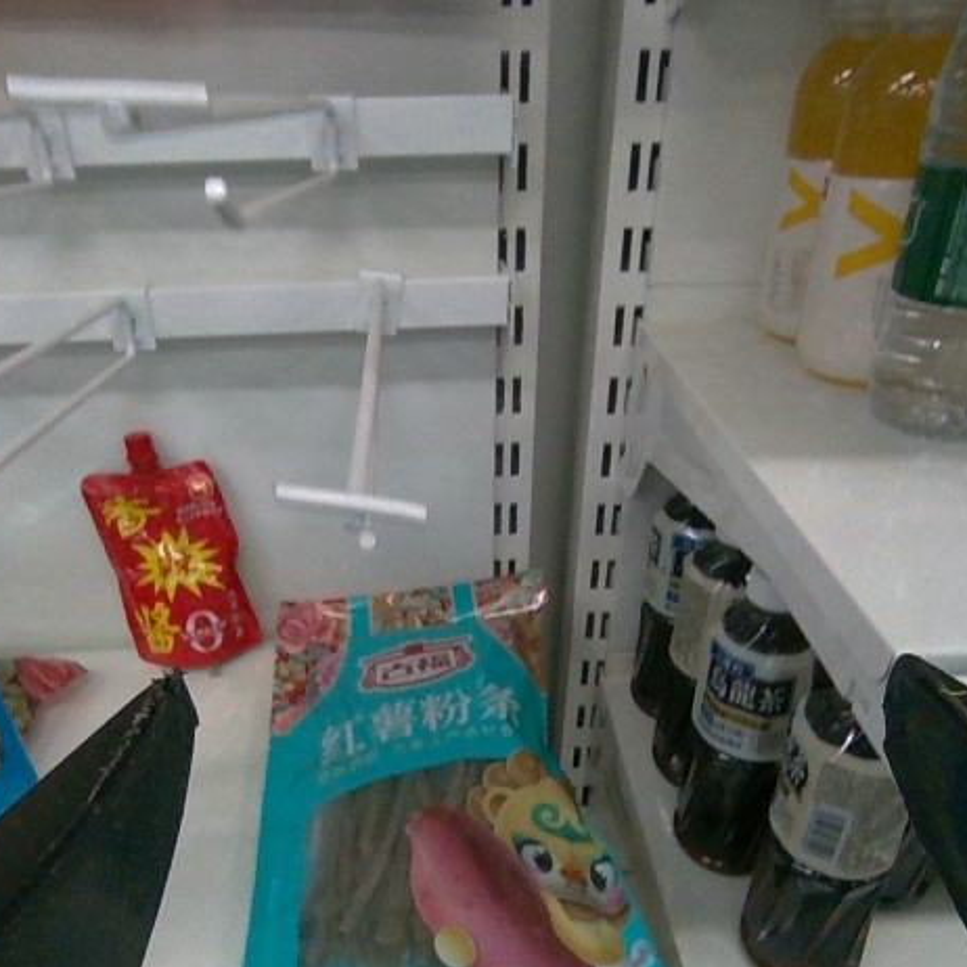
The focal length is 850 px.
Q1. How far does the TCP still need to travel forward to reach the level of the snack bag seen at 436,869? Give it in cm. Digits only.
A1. 19.3

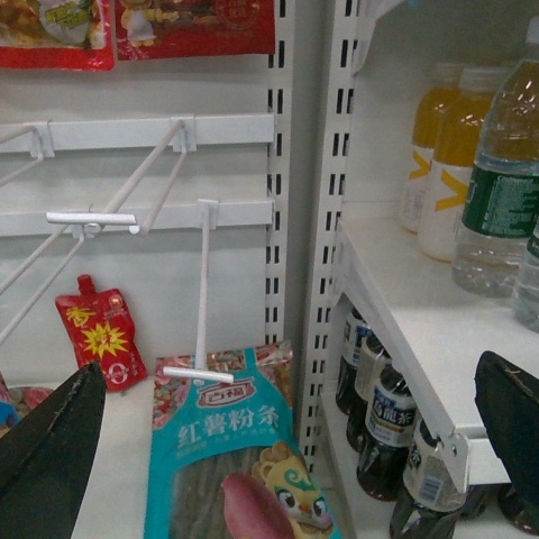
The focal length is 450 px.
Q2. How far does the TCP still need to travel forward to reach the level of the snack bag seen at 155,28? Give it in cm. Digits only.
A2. 39.8

